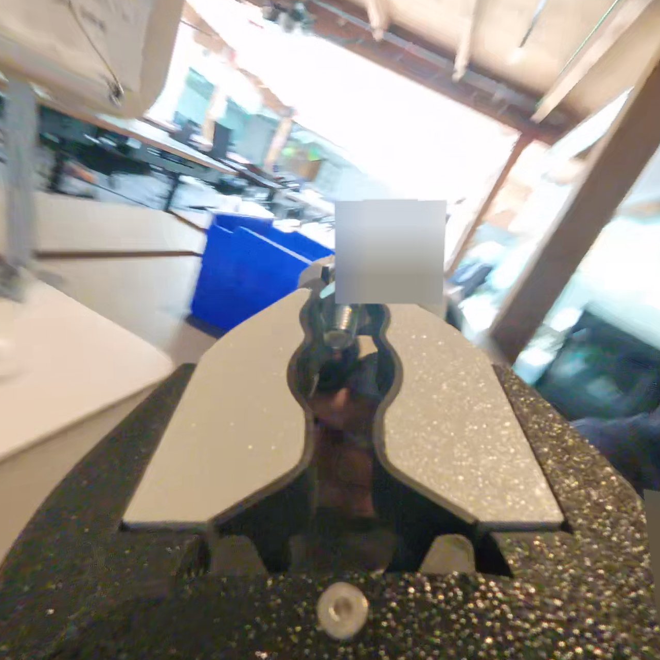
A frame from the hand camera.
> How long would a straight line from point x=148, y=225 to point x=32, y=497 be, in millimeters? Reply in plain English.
The 3D distance between point x=148, y=225 and point x=32, y=497 comes to 550mm.
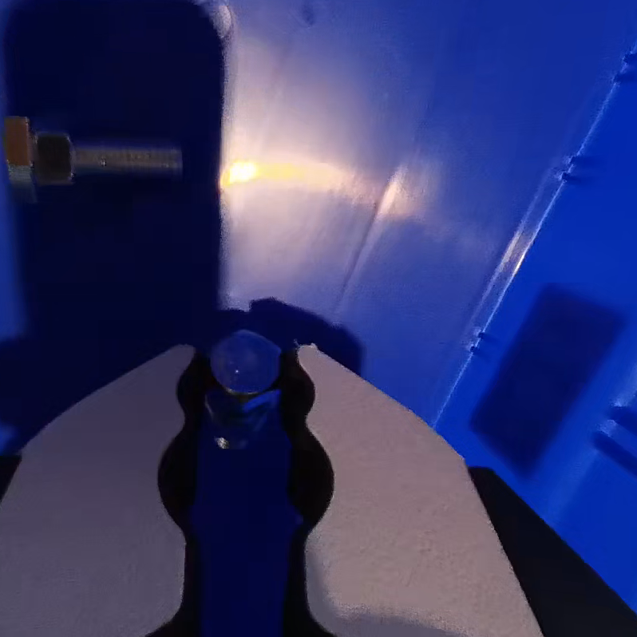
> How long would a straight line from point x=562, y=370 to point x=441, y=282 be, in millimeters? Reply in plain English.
The 3D distance between point x=562, y=370 and point x=441, y=282 comes to 39mm.
